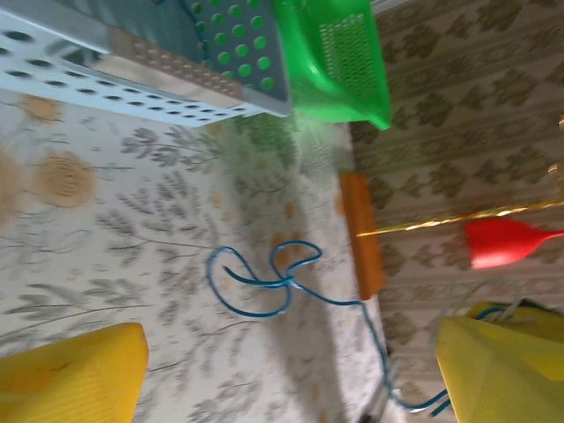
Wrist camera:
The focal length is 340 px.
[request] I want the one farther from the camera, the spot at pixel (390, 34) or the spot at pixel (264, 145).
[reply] the spot at pixel (390, 34)
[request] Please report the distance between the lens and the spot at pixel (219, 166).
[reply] around 292 mm
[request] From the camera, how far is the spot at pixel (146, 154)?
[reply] around 224 mm
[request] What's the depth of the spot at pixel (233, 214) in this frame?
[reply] around 298 mm
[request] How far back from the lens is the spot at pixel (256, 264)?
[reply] around 317 mm
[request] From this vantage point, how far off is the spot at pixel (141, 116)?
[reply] around 219 mm
